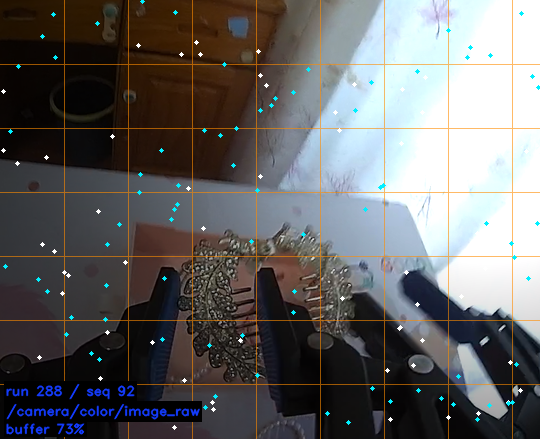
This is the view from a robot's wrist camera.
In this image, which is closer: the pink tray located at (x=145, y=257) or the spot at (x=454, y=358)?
the pink tray located at (x=145, y=257)
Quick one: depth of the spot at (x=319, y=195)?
0.431 meters
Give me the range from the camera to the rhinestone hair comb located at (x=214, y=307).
0.126 meters
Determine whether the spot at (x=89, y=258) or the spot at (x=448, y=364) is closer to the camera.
the spot at (x=89, y=258)
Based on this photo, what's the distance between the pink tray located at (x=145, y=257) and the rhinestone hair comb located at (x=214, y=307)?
0.191 meters
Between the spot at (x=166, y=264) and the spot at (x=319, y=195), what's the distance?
0.217 meters
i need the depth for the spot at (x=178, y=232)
0.275 meters
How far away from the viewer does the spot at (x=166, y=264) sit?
0.301 meters
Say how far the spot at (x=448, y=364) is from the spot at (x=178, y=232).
0.360 meters
